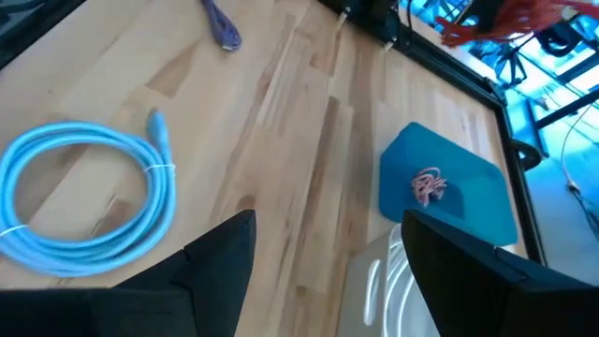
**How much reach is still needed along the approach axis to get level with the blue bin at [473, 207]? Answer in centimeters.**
31.7 cm more.

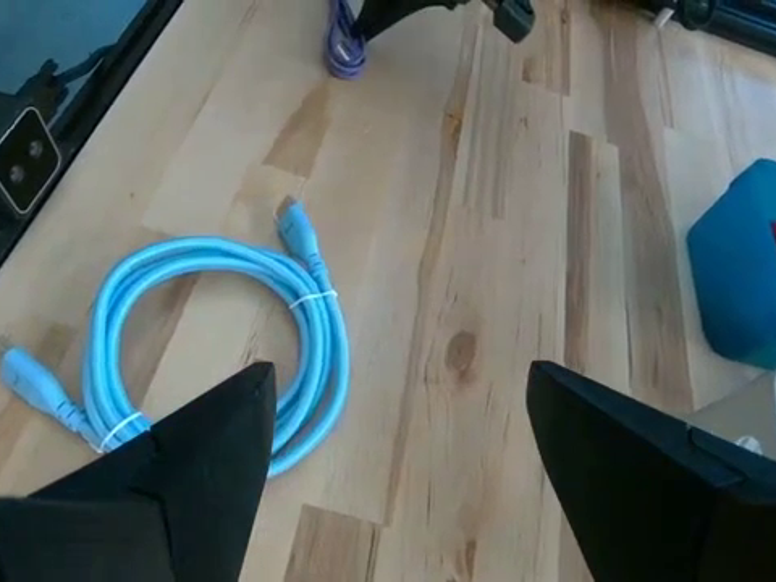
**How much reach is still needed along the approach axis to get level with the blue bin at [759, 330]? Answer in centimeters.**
18.6 cm more.

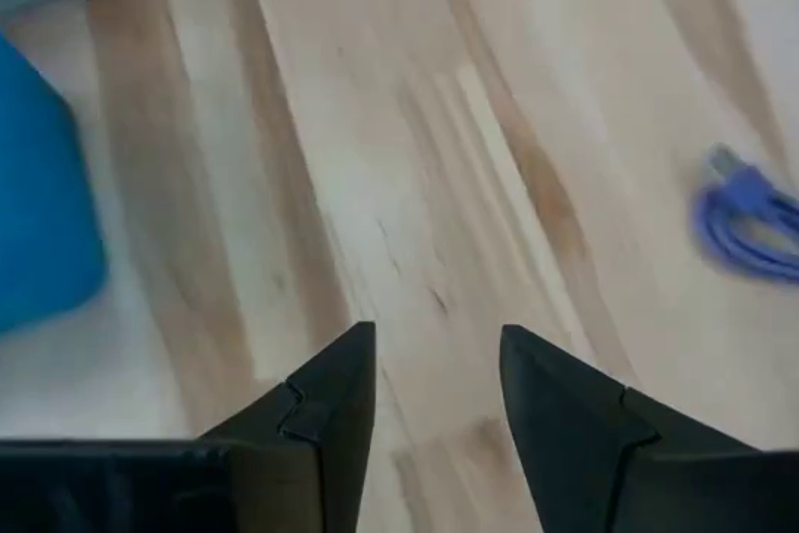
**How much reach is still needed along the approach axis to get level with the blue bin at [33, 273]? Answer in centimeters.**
5.8 cm more.

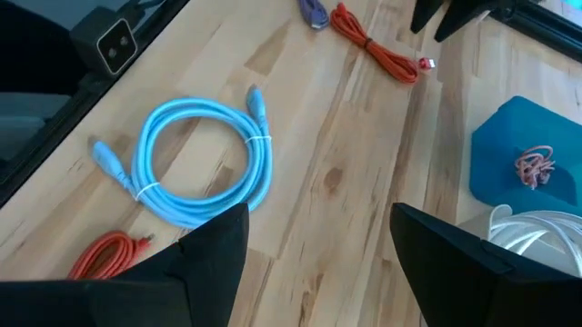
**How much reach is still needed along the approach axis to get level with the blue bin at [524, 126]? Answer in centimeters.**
26.9 cm more.

